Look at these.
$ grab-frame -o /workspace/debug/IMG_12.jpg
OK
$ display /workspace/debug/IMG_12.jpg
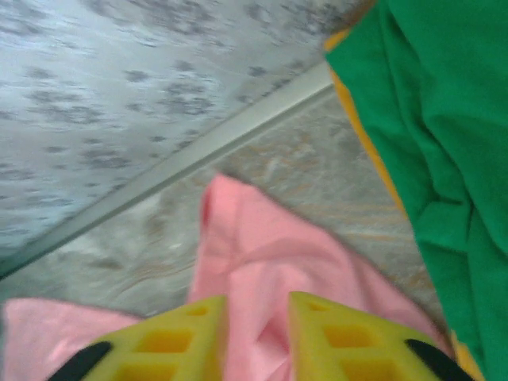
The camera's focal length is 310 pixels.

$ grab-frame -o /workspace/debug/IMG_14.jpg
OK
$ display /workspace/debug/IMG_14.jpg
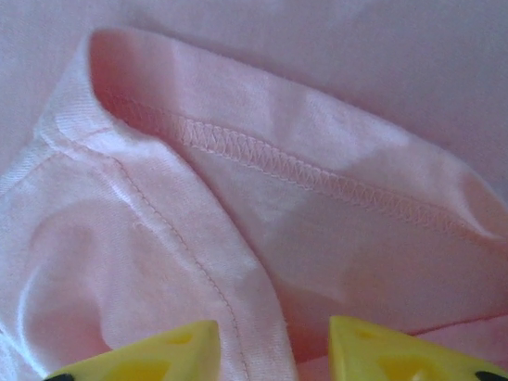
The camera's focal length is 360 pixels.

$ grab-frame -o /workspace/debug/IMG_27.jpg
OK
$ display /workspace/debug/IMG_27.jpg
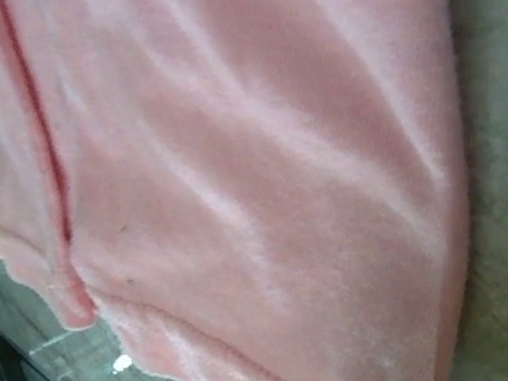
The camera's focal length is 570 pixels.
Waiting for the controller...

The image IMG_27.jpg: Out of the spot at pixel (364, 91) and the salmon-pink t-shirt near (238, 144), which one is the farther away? salmon-pink t-shirt near (238, 144)
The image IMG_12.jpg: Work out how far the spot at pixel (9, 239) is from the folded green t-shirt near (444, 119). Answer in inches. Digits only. 21.2
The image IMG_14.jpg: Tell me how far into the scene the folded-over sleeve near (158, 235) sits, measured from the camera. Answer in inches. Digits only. 4.3
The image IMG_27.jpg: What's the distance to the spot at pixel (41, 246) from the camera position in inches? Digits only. 7.8
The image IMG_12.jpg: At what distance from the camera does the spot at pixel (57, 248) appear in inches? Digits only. 16.9
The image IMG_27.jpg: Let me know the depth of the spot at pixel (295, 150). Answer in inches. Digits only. 3.6
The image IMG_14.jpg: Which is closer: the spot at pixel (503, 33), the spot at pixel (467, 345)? spot at pixel (503, 33)
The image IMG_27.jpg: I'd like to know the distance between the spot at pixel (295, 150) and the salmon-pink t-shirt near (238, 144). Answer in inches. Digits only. 0.6
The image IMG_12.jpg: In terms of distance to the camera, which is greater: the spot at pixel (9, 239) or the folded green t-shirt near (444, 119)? spot at pixel (9, 239)
